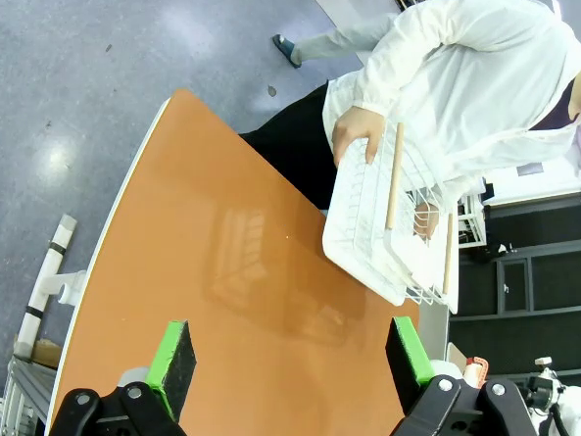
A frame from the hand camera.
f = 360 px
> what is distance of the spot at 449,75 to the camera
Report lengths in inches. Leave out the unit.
26.2
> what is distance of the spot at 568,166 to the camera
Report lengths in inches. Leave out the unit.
130.9
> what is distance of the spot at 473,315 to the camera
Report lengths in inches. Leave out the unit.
133.5
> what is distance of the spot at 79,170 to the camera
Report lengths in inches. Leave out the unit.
40.2
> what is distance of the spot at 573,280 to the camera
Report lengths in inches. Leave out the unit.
112.3
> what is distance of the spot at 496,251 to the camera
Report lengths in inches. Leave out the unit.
136.4
